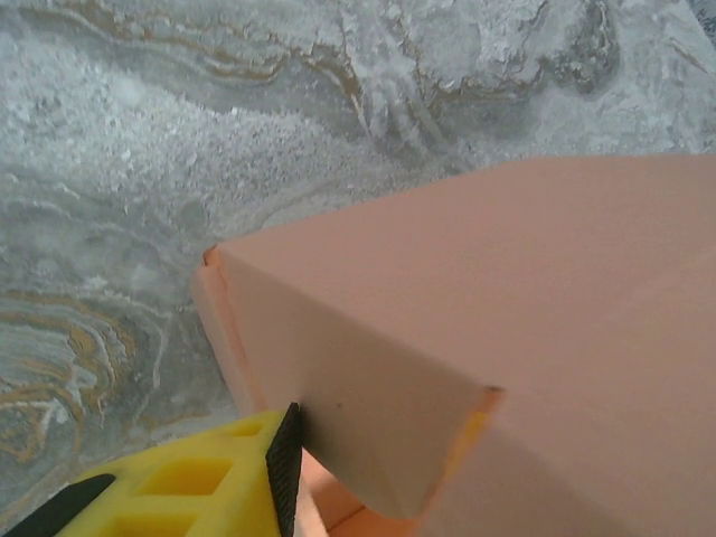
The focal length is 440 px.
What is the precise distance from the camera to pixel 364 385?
0.077 m

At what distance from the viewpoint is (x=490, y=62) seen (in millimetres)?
262

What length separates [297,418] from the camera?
8.9 cm

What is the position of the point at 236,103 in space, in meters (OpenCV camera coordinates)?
(-0.054, -0.070, 0.185)

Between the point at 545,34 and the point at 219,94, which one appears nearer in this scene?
the point at 219,94

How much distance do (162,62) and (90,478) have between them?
0.544 ft

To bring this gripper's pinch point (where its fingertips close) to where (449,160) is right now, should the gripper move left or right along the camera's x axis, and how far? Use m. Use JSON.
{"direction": "right", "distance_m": 0.043}

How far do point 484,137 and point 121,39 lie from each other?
17.9cm

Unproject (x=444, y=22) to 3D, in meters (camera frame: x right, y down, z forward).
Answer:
(0.047, -0.143, 0.253)

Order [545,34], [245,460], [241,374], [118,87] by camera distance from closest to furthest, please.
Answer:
[245,460] → [241,374] → [118,87] → [545,34]

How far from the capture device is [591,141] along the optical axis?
286 mm

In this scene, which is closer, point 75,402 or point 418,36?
point 75,402

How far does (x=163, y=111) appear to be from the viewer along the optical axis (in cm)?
17.1

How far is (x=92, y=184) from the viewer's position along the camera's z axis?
0.154 meters

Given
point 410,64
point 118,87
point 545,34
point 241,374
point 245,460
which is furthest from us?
point 545,34

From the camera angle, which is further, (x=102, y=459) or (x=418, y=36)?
(x=418, y=36)

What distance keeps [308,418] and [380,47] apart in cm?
19.9

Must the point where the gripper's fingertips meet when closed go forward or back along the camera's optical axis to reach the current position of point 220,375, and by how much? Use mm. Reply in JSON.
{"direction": "forward", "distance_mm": 64}

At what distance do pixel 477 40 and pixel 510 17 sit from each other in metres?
0.042

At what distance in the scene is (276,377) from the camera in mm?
107

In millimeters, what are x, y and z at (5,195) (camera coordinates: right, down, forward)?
(-118, -24, 142)

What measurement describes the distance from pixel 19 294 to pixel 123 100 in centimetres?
8.0

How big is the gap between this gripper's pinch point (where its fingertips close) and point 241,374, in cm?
5.2

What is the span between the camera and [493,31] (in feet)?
0.887

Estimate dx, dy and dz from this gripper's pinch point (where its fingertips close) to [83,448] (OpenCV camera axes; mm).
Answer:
(-88, 21, 42)

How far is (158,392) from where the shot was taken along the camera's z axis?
14.7cm

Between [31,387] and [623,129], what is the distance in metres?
0.359
